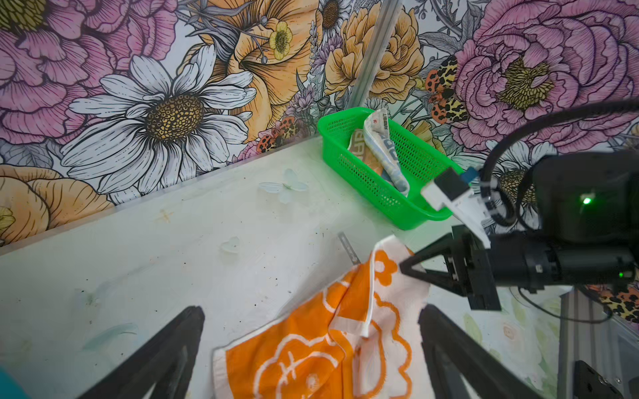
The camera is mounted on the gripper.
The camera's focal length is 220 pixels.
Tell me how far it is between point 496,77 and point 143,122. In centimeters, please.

74.1 centimeters.

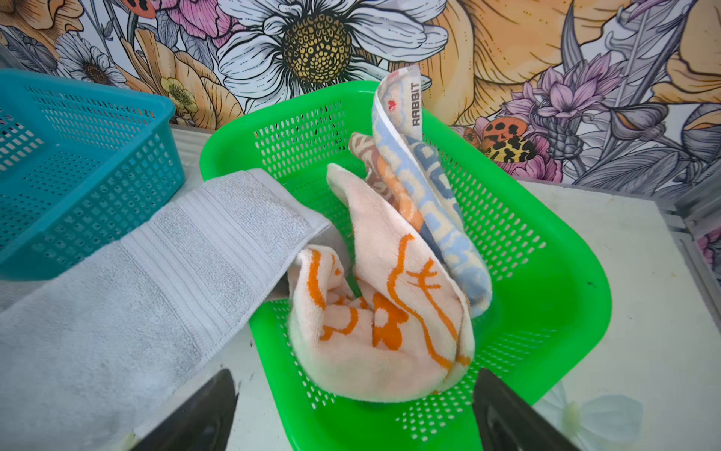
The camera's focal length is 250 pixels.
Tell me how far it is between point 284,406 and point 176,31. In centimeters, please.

49.3 centimeters.

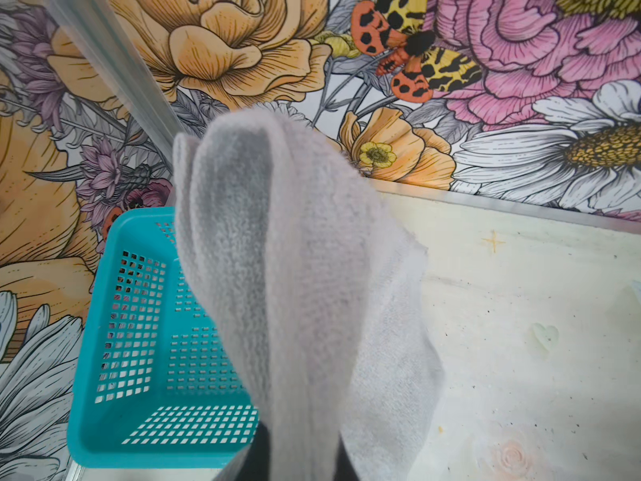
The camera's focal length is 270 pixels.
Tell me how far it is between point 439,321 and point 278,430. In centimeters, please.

39.4 centimeters.

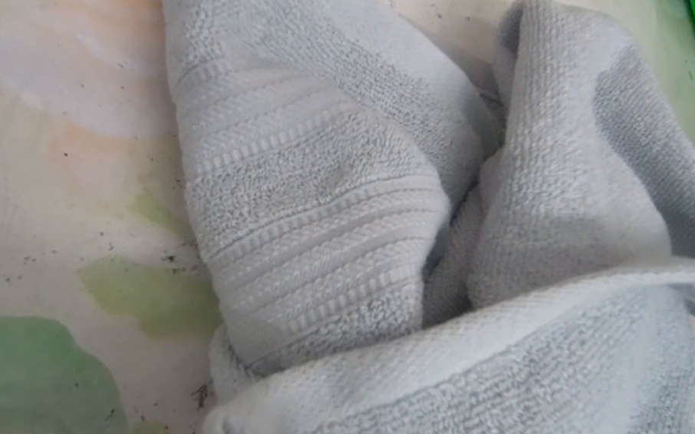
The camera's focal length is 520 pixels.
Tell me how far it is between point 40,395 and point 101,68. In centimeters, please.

8.5 centimeters.

